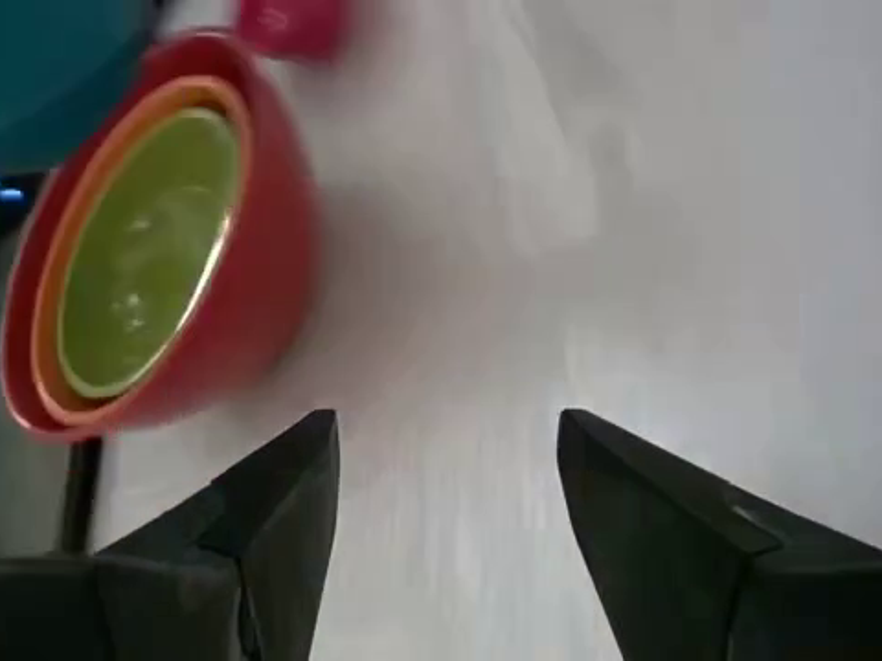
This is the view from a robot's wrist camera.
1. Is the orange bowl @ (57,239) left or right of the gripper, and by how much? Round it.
Left 22 cm
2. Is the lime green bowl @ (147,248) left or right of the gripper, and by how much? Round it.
Left 16 cm
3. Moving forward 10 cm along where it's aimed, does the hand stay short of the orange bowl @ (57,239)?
Yes
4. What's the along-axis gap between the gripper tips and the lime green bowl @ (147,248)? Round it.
Approx. 27 cm
